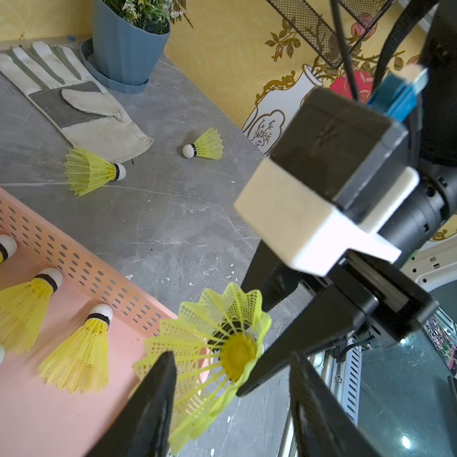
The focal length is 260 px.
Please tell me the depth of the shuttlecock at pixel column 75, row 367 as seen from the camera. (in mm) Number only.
261
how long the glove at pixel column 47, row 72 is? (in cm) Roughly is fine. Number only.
25
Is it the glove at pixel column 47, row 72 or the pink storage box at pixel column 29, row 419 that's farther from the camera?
glove
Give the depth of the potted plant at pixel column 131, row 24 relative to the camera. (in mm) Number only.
426
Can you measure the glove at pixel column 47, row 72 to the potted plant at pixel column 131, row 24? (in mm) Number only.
166
